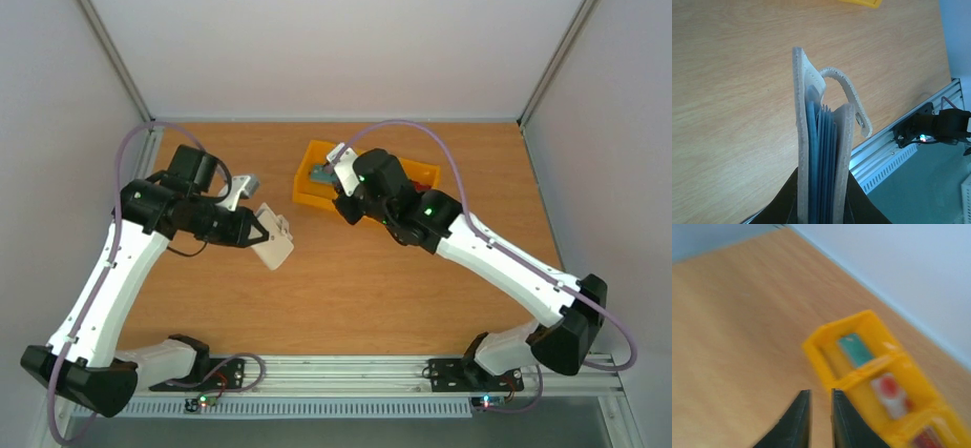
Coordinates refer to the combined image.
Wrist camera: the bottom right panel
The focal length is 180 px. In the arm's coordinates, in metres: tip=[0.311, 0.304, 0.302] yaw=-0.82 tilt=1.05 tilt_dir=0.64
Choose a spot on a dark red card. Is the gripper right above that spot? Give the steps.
Dark red card: at (924, 441)
Where the gripper would land: (789, 439)
Error right in the picture ≈ 0.260 m
Error up in the picture ≈ 0.001 m
Picture right, in the arm's axes = (cos(yaw), sin(yaw)) = (cos(-0.82), sin(-0.82)) = (0.682, -0.731)
Picture up, in the arm's axes = (-sin(yaw), cos(yaw)) = (0.731, 0.682)
Move = error right · picture right + error up · picture up = 0.260 · (0.682, -0.731) + 0.001 · (0.731, 0.682) = (0.178, -0.189) m
Target = tip + move = (0.311, 0.304) + (0.178, -0.189) = (0.489, 0.115) m
Distance to move = √(0.178² + (-0.189)²) = 0.260 m
Lined up (within 0.02 m)? 0.260 ≥ 0.02, so no
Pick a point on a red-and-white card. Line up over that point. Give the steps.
Red-and-white card: at (891, 393)
Where the gripper would land: (789, 439)
Error right in the picture ≈ 0.207 m
Error up in the picture ≈ 0.090 m
Picture right, in the arm's axes = (cos(yaw), sin(yaw)) = (cos(-0.82), sin(-0.82)) = (0.682, -0.731)
Picture up, in the arm's axes = (-sin(yaw), cos(yaw)) = (0.731, 0.682)
Move = error right · picture right + error up · picture up = 0.207 · (0.682, -0.731) + 0.090 · (0.731, 0.682) = (0.207, -0.090) m
Target = tip + move = (0.311, 0.304) + (0.207, -0.090) = (0.518, 0.214) m
Distance to move = √(0.207² + (-0.090)²) = 0.226 m
Lined up already (within 0.02 m)? 0.226 ≥ 0.02, so no
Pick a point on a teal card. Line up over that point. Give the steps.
Teal card: at (856, 349)
Where the gripper would land: (789, 439)
Error right in the picture ≈ 0.138 m
Error up in the picture ≈ 0.191 m
Picture right, in the arm's axes = (cos(yaw), sin(yaw)) = (cos(-0.82), sin(-0.82)) = (0.682, -0.731)
Picture up, in the arm's axes = (-sin(yaw), cos(yaw)) = (0.731, 0.682)
Move = error right · picture right + error up · picture up = 0.138 · (0.682, -0.731) + 0.191 · (0.731, 0.682) = (0.234, 0.029) m
Target = tip + move = (0.311, 0.304) + (0.234, 0.029) = (0.545, 0.333) m
Distance to move = √(0.234² + 0.029²) = 0.236 m
Lined up already (within 0.02 m)? 0.236 ≥ 0.02, so no
